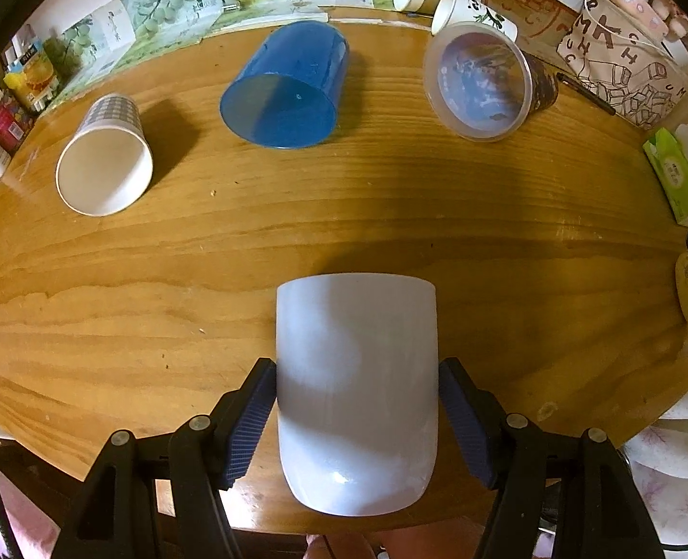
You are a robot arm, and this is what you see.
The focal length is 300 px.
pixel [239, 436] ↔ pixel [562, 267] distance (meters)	0.214
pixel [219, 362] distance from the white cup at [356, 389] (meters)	0.090
